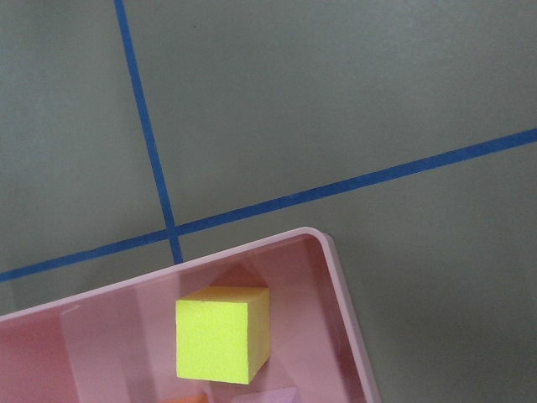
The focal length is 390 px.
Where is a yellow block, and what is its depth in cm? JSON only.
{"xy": [222, 322], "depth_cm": 29.6}
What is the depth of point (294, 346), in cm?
34.4
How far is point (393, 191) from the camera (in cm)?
32.7
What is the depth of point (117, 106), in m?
0.398
